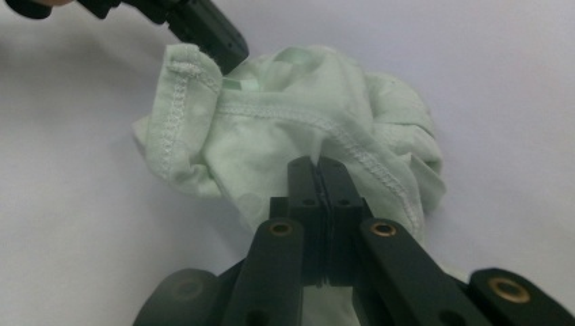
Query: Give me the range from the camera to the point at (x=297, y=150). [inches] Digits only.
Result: 4.1
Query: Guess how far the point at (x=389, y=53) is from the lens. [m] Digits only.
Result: 0.205
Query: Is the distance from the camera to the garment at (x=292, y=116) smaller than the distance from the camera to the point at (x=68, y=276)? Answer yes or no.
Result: Yes.
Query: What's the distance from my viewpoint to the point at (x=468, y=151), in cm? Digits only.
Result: 15.3
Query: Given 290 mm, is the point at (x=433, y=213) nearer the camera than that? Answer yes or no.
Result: Yes.
